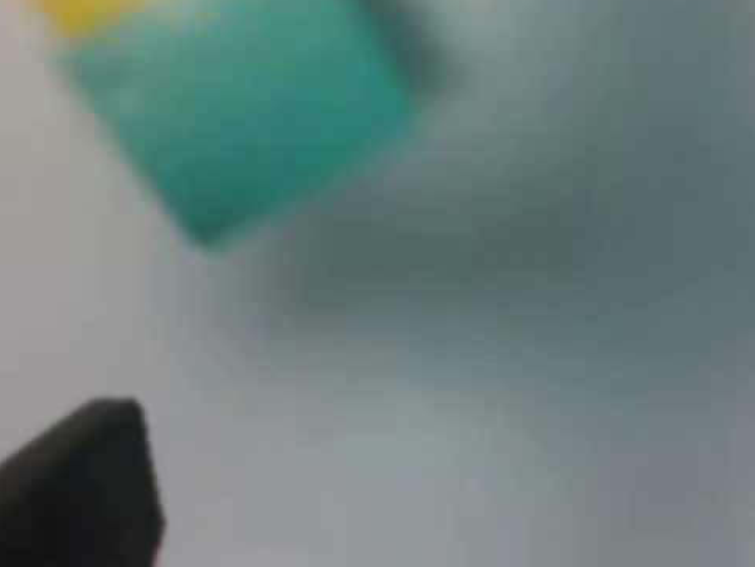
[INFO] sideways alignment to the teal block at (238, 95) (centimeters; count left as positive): 4.4
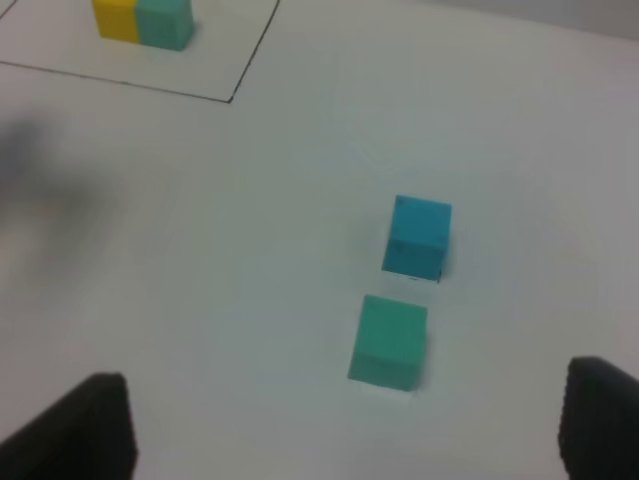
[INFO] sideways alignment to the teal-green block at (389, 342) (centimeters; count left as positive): -4.3
